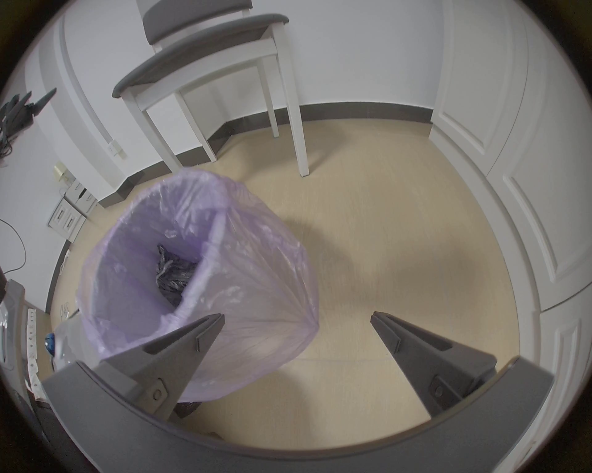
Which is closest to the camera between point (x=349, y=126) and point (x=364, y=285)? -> point (x=364, y=285)
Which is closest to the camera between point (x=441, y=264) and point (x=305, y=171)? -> point (x=441, y=264)
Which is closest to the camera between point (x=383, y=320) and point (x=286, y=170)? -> point (x=383, y=320)
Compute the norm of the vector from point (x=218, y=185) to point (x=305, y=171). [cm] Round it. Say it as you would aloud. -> thirty-nine centimetres
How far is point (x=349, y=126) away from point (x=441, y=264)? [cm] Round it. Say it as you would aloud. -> seventy-one centimetres
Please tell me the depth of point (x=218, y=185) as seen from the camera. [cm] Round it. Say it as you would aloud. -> fourteen centimetres
